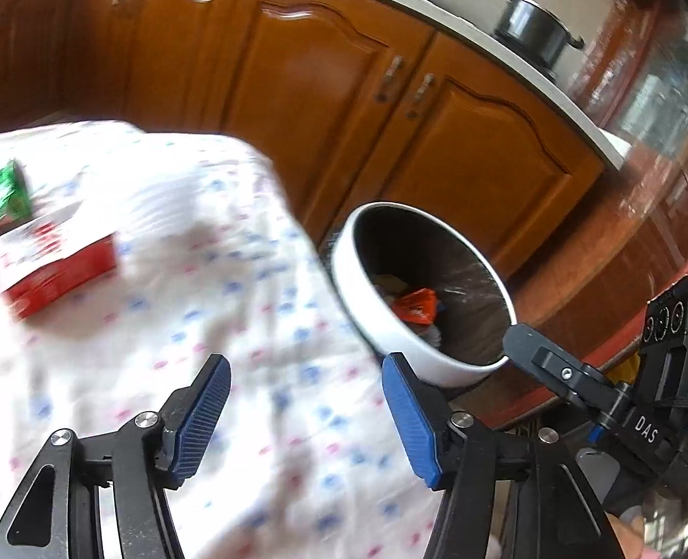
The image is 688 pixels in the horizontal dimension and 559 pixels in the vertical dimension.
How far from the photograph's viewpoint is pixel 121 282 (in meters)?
0.157

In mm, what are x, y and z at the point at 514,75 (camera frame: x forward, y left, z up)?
(426, -329, 368)

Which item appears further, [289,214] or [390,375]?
[289,214]

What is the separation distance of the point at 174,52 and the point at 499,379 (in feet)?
4.034

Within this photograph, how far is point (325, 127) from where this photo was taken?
622 mm

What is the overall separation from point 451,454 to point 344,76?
652 millimetres

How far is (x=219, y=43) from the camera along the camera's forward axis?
1.789 feet

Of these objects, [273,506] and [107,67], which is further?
[107,67]

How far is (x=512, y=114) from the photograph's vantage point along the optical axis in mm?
481

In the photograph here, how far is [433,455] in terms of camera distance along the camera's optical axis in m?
0.069

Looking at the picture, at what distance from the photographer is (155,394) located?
0.130 metres

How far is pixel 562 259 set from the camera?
1.981 ft

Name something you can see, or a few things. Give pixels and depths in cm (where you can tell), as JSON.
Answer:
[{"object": "pot", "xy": [532, 28]}, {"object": "orange wrapper", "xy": [415, 304], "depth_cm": 34.4}, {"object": "white-rimmed trash bin", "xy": [372, 295], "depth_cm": 21.0}, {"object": "flowered cloth", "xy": [165, 351], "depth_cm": 14.6}]

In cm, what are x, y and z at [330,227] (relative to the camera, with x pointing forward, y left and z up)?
(77.7, 3.3, 12.9)

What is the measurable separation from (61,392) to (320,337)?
0.512ft

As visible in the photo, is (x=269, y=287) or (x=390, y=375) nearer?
(x=390, y=375)

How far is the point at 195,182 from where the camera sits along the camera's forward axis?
0.780 feet

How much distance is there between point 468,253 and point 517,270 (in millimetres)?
491
